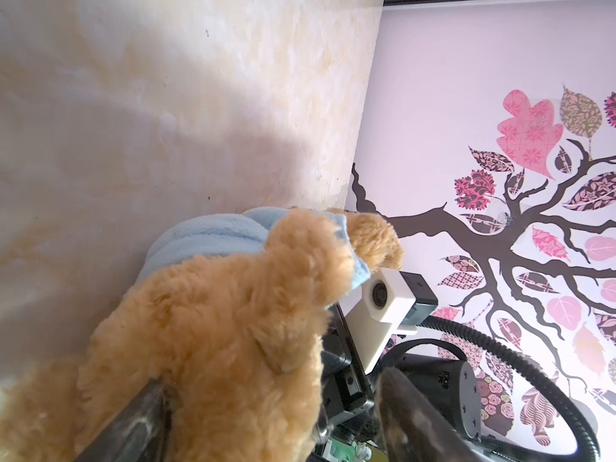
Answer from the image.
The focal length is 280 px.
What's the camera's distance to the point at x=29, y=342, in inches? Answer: ~4.2 in.
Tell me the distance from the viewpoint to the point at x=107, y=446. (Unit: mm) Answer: ~59 mm.
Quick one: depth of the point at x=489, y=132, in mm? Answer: ~676 mm.
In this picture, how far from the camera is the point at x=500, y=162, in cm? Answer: ~67.6 cm.
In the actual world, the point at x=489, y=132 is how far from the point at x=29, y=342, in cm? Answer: ~80.6 cm.
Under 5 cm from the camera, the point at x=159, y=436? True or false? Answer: False.
